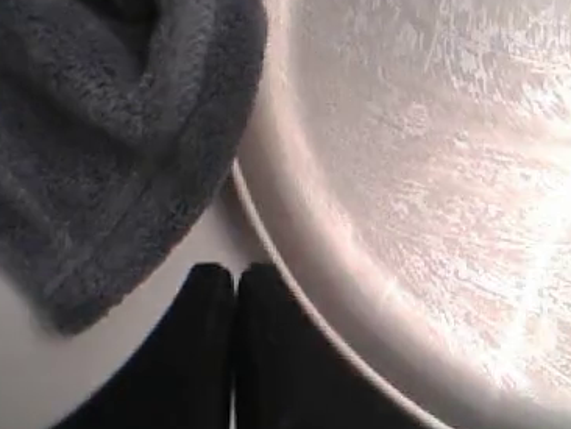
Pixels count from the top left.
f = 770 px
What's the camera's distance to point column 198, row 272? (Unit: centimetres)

It's about 11.4 cm away.

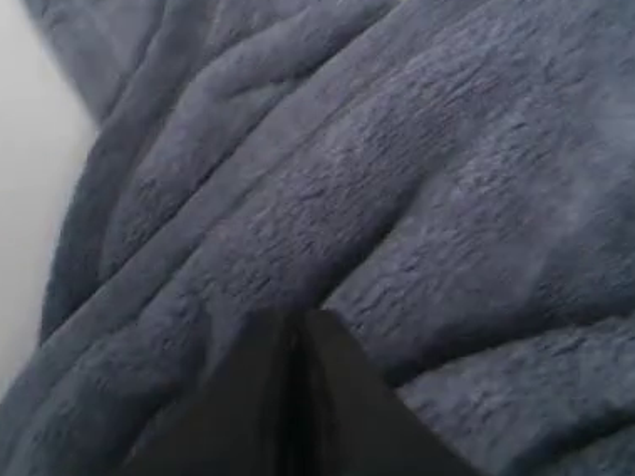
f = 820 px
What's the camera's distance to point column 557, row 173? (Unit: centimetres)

It's about 19.8 cm away.

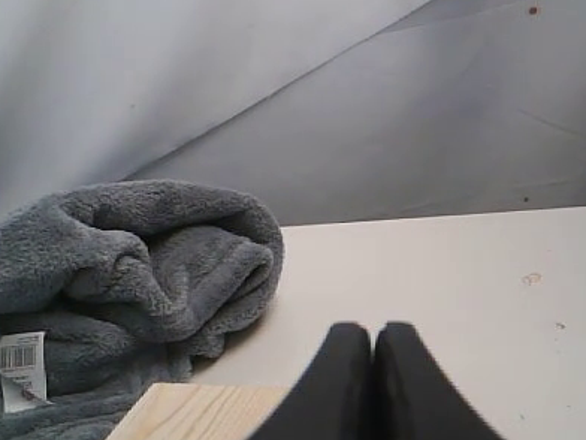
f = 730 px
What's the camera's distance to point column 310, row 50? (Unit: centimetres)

It's about 92.2 cm away.

